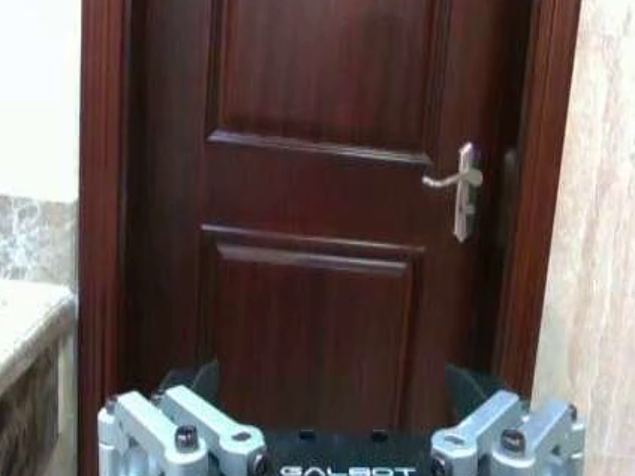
Not the pixel distance, the real one: how far is the point at <35, 433> from the point at <547, 183>? In cm, please. Just the number.

78.9

So how far away from us is the point at <66, 246> in this picture? In cm, please. Just the number.

72.8

Distance of the point at <547, 183> from the lens? In cm, please. Just the number.

73.3

